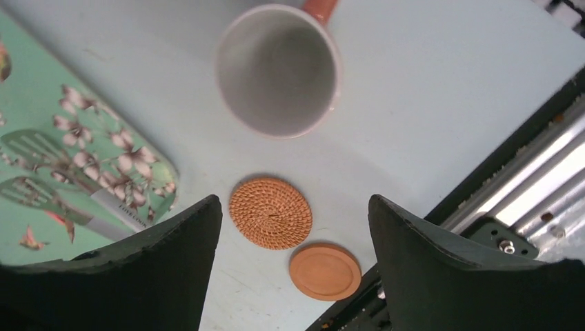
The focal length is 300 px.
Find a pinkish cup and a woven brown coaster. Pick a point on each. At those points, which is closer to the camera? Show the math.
Pinkish cup: pixel (279, 60), depth ≈ 27.5 cm
Woven brown coaster: pixel (271, 215), depth ≈ 34.8 cm
Depths: 27.5 < 34.8
Answer: pinkish cup
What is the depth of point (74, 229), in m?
0.414
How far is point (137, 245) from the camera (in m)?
0.087
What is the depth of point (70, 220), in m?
0.406
